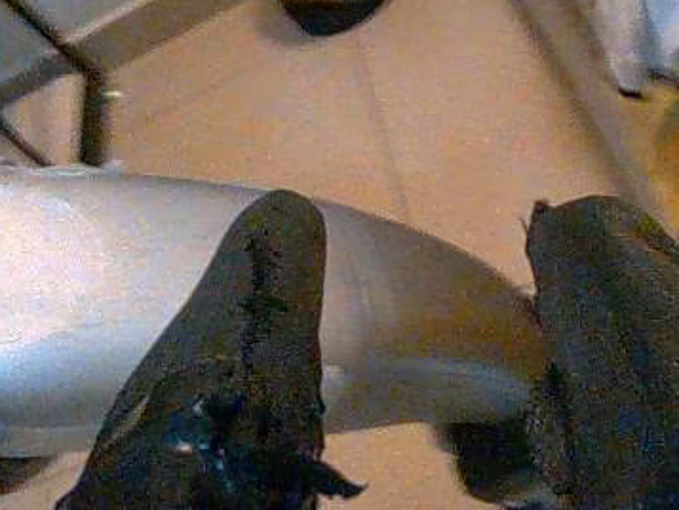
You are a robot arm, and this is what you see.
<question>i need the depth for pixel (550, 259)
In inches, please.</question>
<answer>3.7 inches</answer>
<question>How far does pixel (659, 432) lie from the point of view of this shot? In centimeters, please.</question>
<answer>6.4 centimeters</answer>
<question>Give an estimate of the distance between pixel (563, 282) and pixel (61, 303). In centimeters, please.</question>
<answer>19.1 centimeters</answer>
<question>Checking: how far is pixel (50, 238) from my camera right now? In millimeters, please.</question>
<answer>253 millimeters</answer>
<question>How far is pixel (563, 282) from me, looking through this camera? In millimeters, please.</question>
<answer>87 millimeters</answer>
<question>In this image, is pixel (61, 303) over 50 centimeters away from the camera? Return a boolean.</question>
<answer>false</answer>
